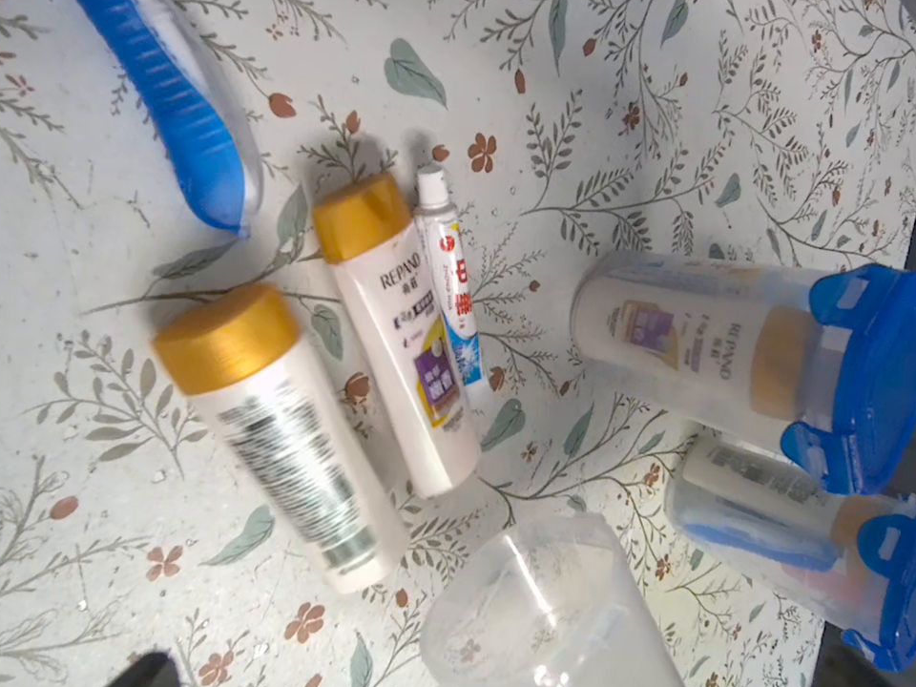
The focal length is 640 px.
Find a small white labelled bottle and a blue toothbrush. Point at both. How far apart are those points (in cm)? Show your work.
Small white labelled bottle: at (238, 351), depth ≈ 18.7 cm
Blue toothbrush: at (199, 120), depth ≈ 18.9 cm
Offset across the image ≈ 6.5 cm
Depth offset = 18.9 − 18.7 = 0.2 cm
Distance = √(offset across the image² + depth offset²) = √(6.5² + 0.2²) = 6.5 cm
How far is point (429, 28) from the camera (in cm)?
25.4
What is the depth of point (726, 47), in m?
0.393
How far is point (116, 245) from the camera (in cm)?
19.6
